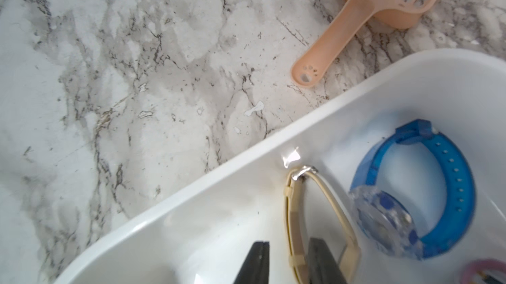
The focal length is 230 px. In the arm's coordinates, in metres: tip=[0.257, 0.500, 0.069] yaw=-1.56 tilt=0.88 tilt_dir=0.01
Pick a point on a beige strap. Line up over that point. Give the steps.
Beige strap: at (296, 241)
Spot straight below the gripper: (282, 248)
Gap right in the image ≈ 0.008 m
Gap up in the image ≈ 0.004 m
Image right, in the arm's axes = (cos(yaw), sin(yaw)) = (cos(-1.56), sin(-1.56)) = (0.011, -1.000)
Image up, in the arm's axes = (-sin(yaw), cos(yaw)) = (1.000, 0.011)
Move = gap right × image right + gap up × image up = 0.008 × (0.011, -1.000) + 0.004 × (1.000, 0.011) = (0.004, -0.008) m
New position = tip + move = (0.257, 0.500) + (0.004, -0.008) = (0.261, 0.492) m
Length of the move = √(0.004² + (-0.008)²) = 0.009 m
Lined up already (within 0.02 m)? 0.009 < 0.02, so yes
